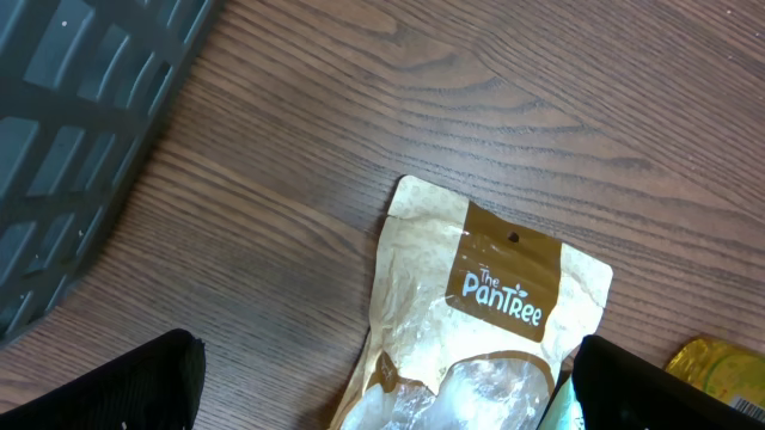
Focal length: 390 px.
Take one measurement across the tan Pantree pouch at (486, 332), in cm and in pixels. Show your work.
True size ≈ 12.4 cm
Edge pixels: (371, 302), (568, 354)
Size in pixels = √((568 − 371)² + (354 − 302)²) = 204 px
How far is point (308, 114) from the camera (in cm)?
22.8
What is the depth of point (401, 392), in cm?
21.0
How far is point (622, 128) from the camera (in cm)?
24.7
